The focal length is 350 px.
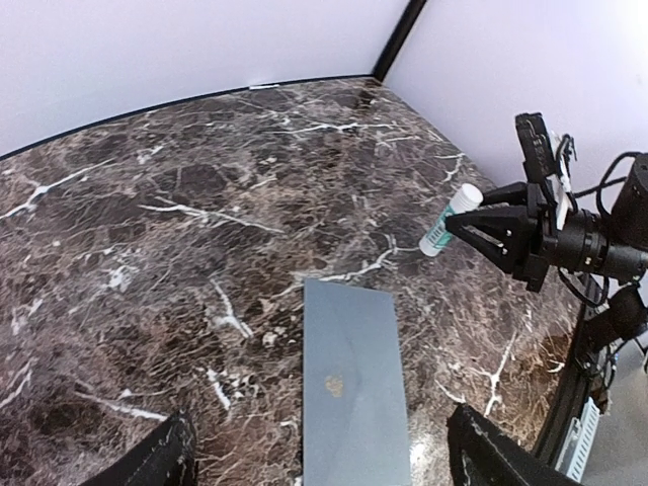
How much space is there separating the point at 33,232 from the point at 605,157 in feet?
3.130

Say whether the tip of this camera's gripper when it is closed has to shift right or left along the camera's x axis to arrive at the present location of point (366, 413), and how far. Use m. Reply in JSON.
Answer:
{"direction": "right", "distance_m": 0.046}

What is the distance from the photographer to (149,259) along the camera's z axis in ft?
1.066

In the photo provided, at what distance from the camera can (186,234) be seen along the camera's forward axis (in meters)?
0.359

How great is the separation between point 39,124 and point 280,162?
13.99 inches

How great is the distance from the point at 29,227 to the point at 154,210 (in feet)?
0.489

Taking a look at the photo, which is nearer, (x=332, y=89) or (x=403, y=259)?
(x=403, y=259)

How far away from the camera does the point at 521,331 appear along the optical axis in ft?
1.475

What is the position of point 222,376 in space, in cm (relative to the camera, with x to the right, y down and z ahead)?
(-8.3, 11.7, 28.7)

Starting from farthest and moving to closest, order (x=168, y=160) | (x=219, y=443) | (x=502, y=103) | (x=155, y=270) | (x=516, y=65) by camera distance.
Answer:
(x=502, y=103) → (x=516, y=65) → (x=168, y=160) → (x=155, y=270) → (x=219, y=443)

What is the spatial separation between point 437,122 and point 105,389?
860mm

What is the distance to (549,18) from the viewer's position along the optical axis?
1.638 feet

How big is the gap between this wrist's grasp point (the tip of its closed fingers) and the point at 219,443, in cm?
21.0

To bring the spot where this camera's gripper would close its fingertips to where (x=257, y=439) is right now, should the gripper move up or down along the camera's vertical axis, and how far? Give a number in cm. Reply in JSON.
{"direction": "down", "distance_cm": 11.3}

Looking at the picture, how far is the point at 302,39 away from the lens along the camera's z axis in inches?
23.24

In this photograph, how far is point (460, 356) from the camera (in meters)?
0.386

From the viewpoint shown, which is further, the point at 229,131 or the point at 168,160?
the point at 229,131

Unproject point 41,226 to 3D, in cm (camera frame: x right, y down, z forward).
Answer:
(-29.6, -2.0, 29.4)

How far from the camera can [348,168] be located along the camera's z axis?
1.711ft

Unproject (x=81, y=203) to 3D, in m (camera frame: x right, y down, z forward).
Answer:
(-0.264, -0.047, 0.330)

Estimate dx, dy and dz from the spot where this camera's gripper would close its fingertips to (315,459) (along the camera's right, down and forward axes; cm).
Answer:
(-0.2, 13.4, 17.3)

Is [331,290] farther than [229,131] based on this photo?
No

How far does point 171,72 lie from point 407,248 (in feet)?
1.442

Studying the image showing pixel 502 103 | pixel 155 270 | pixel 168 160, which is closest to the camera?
pixel 155 270

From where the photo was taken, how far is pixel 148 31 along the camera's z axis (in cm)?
37.9

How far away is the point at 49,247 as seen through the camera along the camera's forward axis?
0.941 feet

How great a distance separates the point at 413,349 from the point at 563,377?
301 mm
